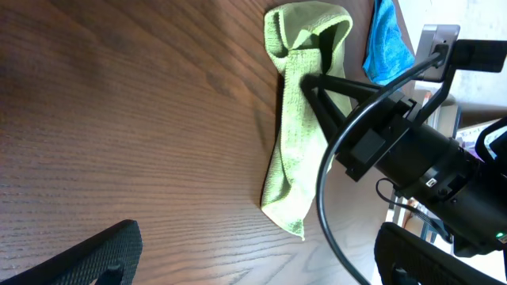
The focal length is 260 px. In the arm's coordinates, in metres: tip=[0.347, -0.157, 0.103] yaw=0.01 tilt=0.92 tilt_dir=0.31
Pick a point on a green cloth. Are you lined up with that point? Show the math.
Green cloth: at (306, 26)
Where the gripper would land if lowered vertically: (115, 169)
Gap right in the picture ≈ 0.158 m
Gap up in the picture ≈ 0.107 m
Picture right, in the arm's axes = (cos(yaw), sin(yaw)) = (cos(0.01), sin(0.01)) = (1.000, 0.010)
Picture up, in the arm's axes = (-sin(yaw), cos(yaw)) = (-0.010, 1.000)
Move = gap right * picture right + gap up * picture up = 0.158 * (1.000, 0.010) + 0.107 * (-0.010, 1.000) = (0.157, 0.109) m
Goal = tip + move = (0.347, -0.157) + (0.157, 0.109) = (0.504, -0.048) m
Length of the move = sqrt(0.157^2 + 0.109^2) = 0.191 m
Lined up (within 0.02 m)? 0.191 >= 0.02, so no
